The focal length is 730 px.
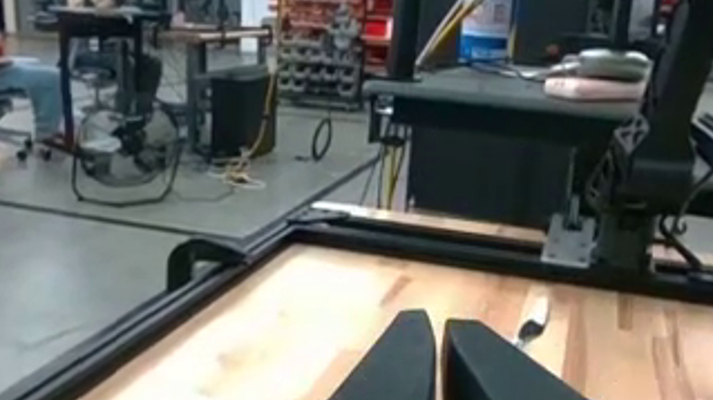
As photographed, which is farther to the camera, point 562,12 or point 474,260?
point 562,12

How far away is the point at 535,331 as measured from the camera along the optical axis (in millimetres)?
619

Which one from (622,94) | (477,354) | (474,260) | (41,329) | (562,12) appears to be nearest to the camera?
(477,354)

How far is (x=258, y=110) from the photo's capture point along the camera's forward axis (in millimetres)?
3724

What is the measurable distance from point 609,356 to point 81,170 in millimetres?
3563

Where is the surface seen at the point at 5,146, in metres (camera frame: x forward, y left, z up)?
(3.980, 1.910, 0.291)

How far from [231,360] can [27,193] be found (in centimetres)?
324.8

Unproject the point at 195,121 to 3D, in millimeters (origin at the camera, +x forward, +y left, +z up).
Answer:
(3713, 815, 396)

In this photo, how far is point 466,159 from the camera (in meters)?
1.562

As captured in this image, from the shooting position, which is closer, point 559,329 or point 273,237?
point 559,329

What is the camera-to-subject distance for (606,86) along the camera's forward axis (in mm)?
956

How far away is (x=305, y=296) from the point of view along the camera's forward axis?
0.676 meters

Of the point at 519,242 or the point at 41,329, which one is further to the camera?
the point at 41,329

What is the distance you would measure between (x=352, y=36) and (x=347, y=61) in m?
0.149

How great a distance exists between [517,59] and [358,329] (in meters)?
0.960

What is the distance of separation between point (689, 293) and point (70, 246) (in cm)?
258.6

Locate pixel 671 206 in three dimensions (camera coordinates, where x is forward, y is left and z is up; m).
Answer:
(0.694, -0.306, -0.007)

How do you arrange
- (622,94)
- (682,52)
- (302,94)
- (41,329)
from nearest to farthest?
(682,52) < (622,94) < (41,329) < (302,94)

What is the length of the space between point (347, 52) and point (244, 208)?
4.916 feet

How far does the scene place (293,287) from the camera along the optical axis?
69.7 centimetres

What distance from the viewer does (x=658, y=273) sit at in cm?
72.4

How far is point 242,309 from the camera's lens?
0.645 m

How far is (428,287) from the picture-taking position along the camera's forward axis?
0.709 m
